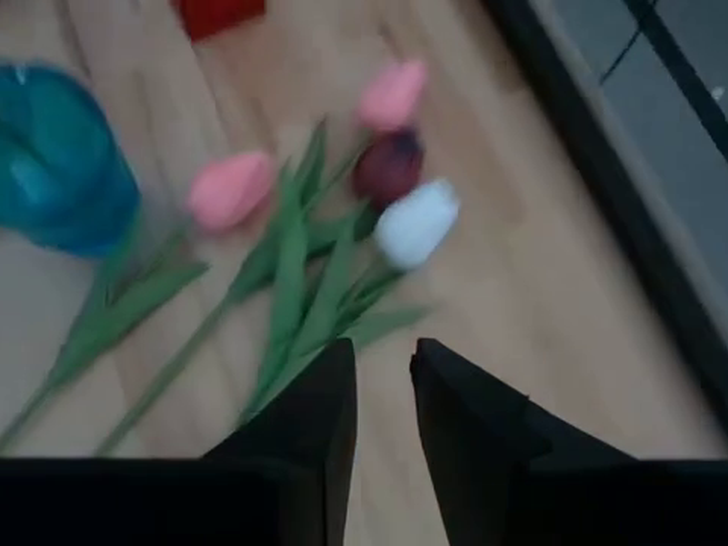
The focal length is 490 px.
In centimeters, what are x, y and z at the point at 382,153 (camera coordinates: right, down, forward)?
(1.0, -6.2, 25.8)

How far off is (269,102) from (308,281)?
0.11 metres

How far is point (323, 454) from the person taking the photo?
0.06m

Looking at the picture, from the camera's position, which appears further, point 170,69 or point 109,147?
point 170,69

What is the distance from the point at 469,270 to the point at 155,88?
0.20 metres

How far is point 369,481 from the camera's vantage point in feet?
0.78

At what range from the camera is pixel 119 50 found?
0.28 metres

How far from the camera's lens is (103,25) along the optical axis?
0.929ft

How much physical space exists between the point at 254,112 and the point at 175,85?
0.160 feet

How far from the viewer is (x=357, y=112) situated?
11.24 inches

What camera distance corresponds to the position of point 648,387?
262mm

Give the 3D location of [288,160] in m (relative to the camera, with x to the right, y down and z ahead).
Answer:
(-0.042, -0.063, 0.274)

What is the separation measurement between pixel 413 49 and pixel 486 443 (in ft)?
0.92

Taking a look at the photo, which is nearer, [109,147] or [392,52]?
[109,147]

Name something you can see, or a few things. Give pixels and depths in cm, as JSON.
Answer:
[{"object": "blue vase", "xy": [26, 152], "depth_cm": 17.1}]

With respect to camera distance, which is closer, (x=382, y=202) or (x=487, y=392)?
(x=487, y=392)

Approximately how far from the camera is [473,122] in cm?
29.1

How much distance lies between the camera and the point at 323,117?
11.10 inches
